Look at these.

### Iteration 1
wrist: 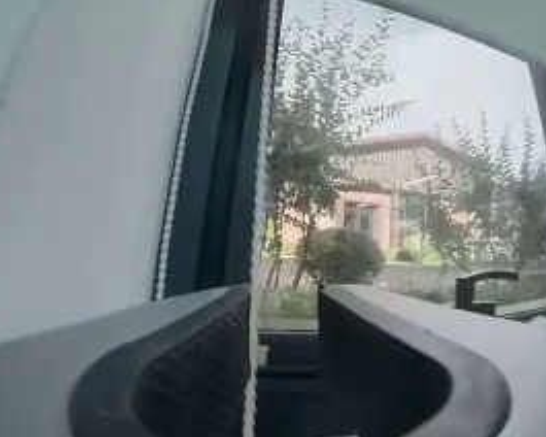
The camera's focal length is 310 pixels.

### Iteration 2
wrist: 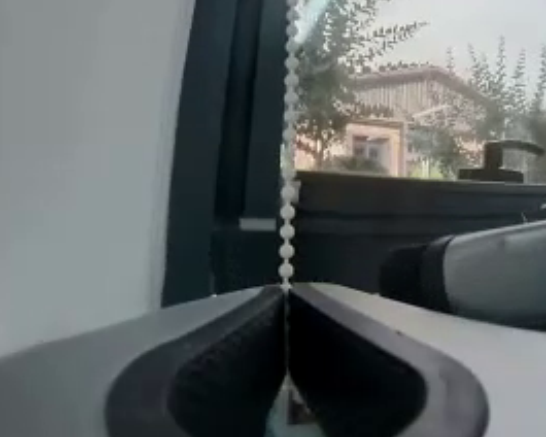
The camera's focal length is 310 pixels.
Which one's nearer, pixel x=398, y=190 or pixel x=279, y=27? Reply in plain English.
I'd say pixel x=279, y=27.
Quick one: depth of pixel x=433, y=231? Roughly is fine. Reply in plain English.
Estimated at 31cm.
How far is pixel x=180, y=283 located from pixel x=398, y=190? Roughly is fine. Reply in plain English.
roughly 22cm
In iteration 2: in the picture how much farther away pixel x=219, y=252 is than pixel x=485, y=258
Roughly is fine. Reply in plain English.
20cm behind.
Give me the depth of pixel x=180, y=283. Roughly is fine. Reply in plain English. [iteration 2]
The depth is 24cm.
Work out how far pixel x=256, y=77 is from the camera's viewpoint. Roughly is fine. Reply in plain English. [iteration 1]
Roughly 32cm.
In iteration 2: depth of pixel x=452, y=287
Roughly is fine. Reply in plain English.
8cm or so.
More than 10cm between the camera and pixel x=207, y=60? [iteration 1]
yes
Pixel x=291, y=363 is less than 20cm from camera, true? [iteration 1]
no
